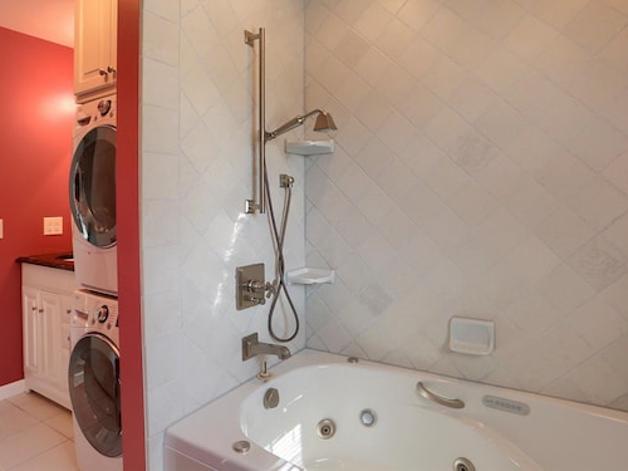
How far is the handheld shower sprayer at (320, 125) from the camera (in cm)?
173.6
